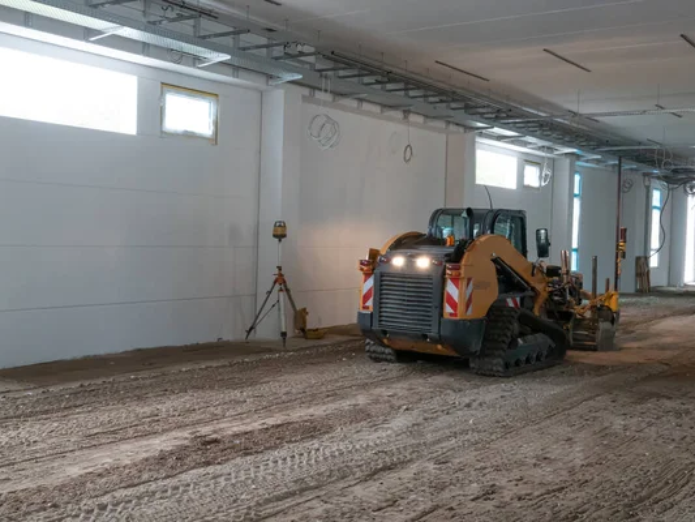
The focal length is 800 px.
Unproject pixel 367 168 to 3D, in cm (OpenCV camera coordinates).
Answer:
(35, -163, 1423)

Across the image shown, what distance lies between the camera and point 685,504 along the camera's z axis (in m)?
4.93

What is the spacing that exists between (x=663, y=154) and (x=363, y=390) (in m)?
18.0

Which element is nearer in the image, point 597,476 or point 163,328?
point 597,476

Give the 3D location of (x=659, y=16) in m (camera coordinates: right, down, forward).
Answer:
(3.68, -2.89, 9.48)

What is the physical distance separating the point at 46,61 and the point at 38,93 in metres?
0.38

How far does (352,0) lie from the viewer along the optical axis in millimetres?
9273

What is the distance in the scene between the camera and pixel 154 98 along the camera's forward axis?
411 inches

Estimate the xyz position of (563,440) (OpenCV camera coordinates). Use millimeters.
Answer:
(1730, 1433, 6418)

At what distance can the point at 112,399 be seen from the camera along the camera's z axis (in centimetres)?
740

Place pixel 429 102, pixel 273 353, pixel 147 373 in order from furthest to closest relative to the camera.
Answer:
pixel 429 102 > pixel 273 353 > pixel 147 373

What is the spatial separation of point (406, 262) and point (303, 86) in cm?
423

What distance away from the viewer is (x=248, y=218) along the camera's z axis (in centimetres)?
1198

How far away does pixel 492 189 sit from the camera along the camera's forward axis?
18.1 metres

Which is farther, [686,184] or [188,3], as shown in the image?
[686,184]

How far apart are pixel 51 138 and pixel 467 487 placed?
650 cm

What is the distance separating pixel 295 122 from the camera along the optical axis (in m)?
12.1

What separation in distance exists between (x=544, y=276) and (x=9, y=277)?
6.61m

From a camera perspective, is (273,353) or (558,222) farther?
(558,222)

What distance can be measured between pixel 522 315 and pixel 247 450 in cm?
505

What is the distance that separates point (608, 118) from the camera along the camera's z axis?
1744cm

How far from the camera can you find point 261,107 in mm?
12081

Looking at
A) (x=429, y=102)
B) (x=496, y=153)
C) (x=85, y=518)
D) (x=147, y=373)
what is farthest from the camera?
(x=496, y=153)
